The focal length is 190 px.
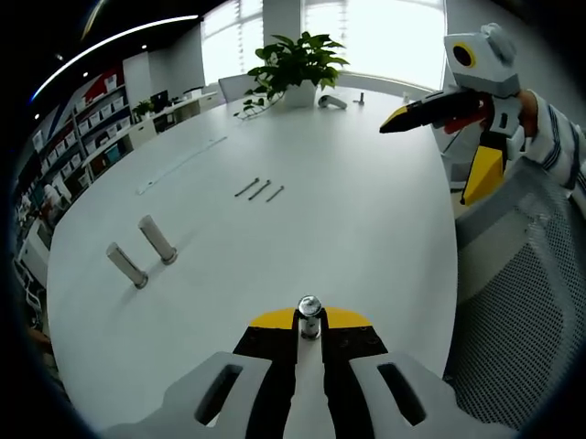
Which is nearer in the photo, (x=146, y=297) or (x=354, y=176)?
(x=146, y=297)

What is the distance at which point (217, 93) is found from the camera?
2.381 m

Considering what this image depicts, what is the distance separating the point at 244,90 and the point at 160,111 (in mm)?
2476

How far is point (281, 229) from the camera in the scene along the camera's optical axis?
233 mm

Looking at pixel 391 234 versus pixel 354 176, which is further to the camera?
pixel 354 176

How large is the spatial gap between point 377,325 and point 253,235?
0.552ft

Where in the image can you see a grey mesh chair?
[526,302]

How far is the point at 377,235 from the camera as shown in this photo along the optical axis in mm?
223

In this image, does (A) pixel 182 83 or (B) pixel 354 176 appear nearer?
(B) pixel 354 176

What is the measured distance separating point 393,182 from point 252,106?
0.557 m

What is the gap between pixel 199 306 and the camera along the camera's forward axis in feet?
0.525

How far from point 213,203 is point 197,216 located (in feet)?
0.110

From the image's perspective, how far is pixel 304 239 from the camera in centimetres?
22.1

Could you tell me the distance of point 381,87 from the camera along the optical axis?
166.8 centimetres

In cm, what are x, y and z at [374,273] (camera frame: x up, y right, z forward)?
(-5.2, 7.1, 18.6)

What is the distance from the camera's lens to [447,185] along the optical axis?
0.306 m

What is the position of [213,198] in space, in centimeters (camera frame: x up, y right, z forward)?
(4.0, -14.5, 28.0)

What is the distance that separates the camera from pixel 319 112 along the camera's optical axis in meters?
0.656
